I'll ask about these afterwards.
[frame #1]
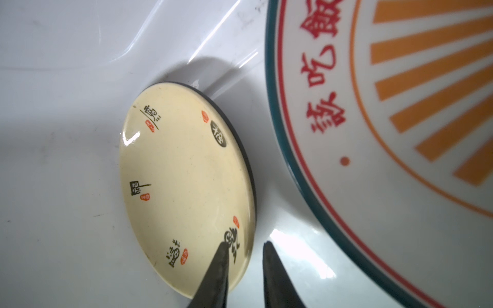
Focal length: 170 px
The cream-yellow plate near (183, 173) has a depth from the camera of 0.140 metres.
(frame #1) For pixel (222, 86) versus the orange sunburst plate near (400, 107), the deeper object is pixel (222, 86).
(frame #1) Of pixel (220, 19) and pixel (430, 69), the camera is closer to pixel (430, 69).
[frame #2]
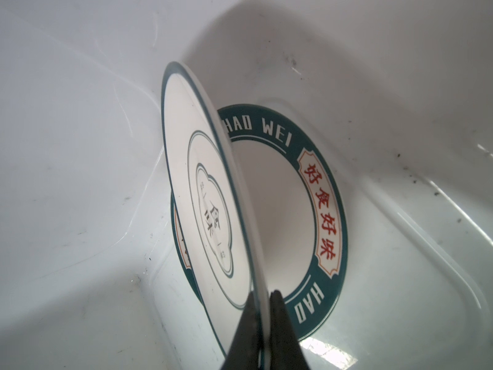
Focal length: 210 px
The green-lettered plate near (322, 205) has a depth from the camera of 0.122 metres.
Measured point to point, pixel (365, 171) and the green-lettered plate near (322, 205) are 0.033 metres apart.
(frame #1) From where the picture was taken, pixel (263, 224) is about 0.120 metres away.
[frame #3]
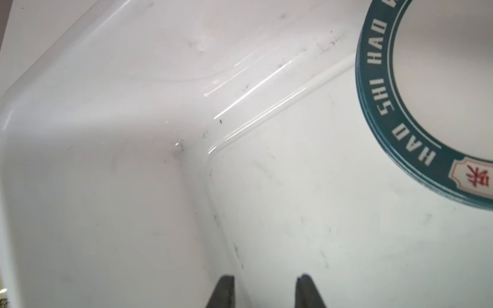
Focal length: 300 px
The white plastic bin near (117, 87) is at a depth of 0.210 metres.
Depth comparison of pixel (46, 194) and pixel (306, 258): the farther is pixel (306, 258).
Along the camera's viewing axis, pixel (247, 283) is 0.277 metres out.
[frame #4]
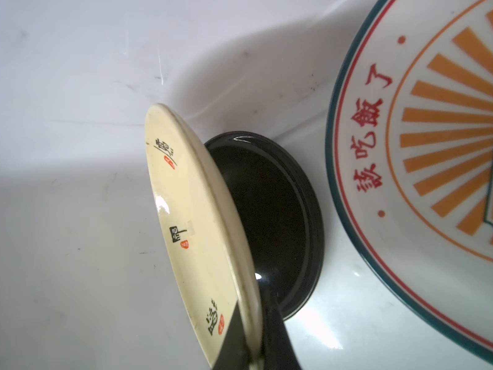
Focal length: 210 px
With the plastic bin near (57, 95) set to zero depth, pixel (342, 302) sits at 0.028 metres.
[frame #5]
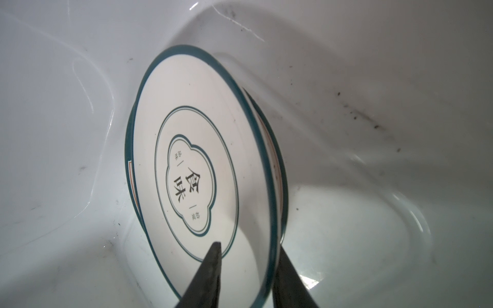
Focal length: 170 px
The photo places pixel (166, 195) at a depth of 0.157 metres.
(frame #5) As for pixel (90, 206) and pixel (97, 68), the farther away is pixel (90, 206).
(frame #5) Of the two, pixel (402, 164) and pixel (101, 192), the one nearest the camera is pixel (402, 164).
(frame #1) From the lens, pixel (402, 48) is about 0.057 metres away.
